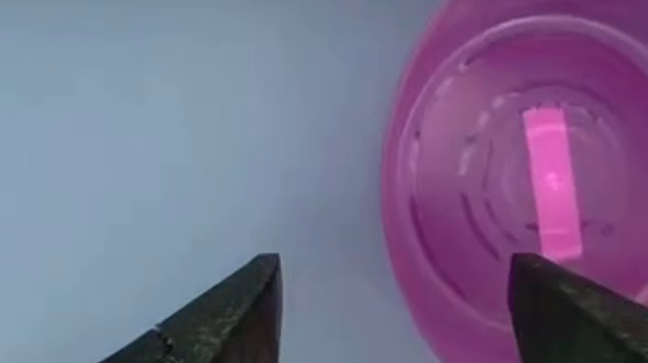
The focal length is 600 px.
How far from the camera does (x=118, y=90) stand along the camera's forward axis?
160 mm

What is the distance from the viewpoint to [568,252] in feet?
0.567

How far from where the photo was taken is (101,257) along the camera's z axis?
16.1 centimetres

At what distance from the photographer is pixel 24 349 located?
0.515 ft

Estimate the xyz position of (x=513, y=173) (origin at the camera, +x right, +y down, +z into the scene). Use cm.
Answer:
(5.5, -0.2, 17.2)

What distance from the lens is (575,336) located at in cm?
8.1

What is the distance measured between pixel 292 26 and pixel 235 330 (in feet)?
0.358

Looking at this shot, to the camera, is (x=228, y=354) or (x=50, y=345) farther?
(x=50, y=345)

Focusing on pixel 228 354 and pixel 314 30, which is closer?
pixel 228 354

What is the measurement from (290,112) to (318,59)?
17 millimetres

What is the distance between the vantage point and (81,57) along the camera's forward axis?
0.158m

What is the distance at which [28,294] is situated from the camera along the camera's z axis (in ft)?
0.519

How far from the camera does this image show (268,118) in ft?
0.547

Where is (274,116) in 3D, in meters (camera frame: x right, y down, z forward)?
(-0.014, -0.018, 0.167)

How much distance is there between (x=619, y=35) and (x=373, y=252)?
95 millimetres

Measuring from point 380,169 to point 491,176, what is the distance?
33 mm

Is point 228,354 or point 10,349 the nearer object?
point 228,354

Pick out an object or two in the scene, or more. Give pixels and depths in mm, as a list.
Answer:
- translucent purple bowl (632, 173): 175 mm
